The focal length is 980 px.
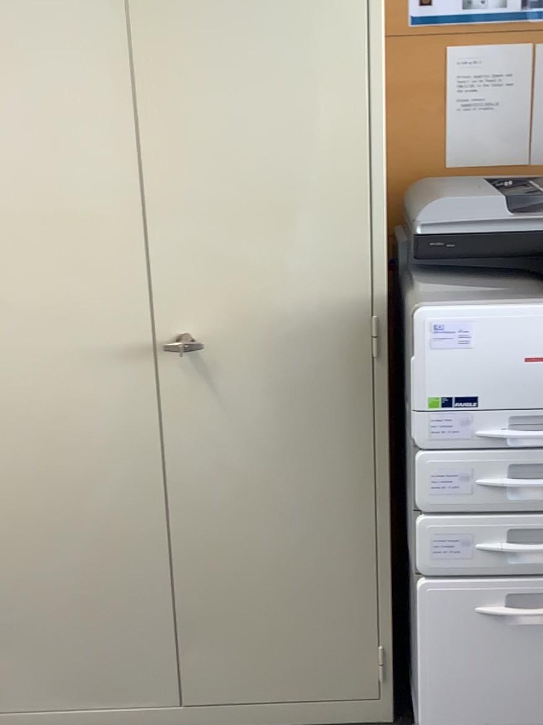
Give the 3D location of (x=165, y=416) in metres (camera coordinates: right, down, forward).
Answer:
(-0.23, 0.12, 2.15)

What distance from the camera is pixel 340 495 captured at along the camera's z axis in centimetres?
219

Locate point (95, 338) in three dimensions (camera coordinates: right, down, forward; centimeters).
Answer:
(-37, -5, 211)

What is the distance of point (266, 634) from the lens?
2.31 metres

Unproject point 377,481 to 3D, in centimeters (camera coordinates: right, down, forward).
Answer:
(27, 30, 246)

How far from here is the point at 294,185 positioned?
1992 millimetres

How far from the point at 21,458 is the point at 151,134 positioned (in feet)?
2.53

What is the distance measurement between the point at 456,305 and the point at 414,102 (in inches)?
29.3

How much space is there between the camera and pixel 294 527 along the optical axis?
2.23 meters

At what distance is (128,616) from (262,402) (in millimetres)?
608

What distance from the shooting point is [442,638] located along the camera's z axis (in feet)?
7.04

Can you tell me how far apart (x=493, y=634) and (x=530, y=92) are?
129 centimetres

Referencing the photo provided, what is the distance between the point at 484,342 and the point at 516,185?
0.48 meters

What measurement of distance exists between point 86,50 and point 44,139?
0.64 ft

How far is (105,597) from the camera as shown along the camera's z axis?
2307 millimetres

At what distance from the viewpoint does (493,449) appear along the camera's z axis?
2.01 m

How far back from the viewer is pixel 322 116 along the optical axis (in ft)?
6.39

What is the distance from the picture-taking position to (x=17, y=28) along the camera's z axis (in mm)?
1911
